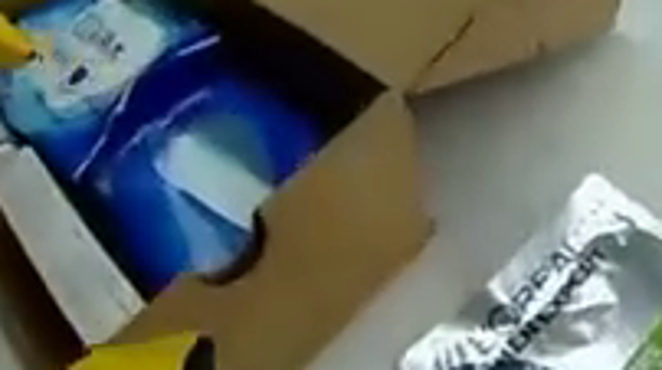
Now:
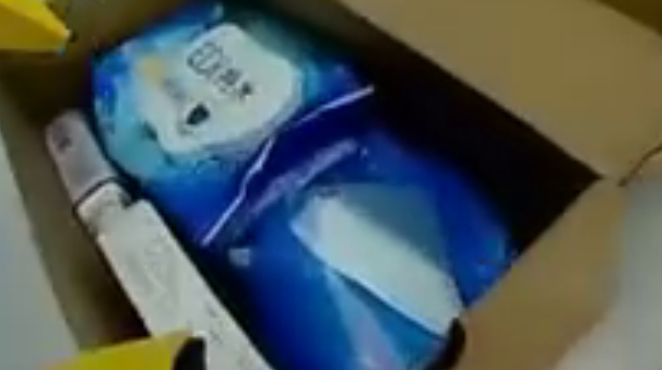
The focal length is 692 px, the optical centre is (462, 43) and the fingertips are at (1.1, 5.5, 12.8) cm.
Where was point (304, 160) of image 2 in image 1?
[168, 109]
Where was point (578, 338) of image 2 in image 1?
[411, 258]
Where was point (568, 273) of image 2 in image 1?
[372, 181]
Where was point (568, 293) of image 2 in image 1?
[375, 201]
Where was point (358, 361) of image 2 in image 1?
[193, 263]
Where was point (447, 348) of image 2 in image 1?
[254, 241]
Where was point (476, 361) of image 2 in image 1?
[284, 254]
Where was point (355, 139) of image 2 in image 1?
[209, 85]
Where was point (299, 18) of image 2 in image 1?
out of view
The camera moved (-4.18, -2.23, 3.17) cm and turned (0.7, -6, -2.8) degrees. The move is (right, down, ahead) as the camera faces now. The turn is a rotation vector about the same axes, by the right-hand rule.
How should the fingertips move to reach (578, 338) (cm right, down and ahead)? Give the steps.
Match in image 1: (411, 258)
Lens distortion: too large to triangulate
Estimated depth ≈ 24.1 cm
Right of the camera ≈ 4.4 cm
Down from the camera ≈ 11.2 cm
From the fingertips = (right, down, depth) - fingertips = (4.4, 11.2, 24.1) - (1.1, 5.5, 12.8) = (3.3, 5.7, 11.3) cm
Would closing now pinch that exact spot? no
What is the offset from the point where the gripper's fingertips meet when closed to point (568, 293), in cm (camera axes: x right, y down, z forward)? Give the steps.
Match in image 1: (375, 201)
Lens distortion: too large to triangulate
Estimated depth ≈ 20.8 cm
Right of the camera ≈ 3.4 cm
Down from the camera ≈ 8.0 cm
From the fingertips = (right, down, depth) - fingertips = (3.4, 8.0, 20.8) - (1.1, 5.5, 12.8) = (2.3, 2.5, 8.0) cm
Would closing now pinch that exact spot? no
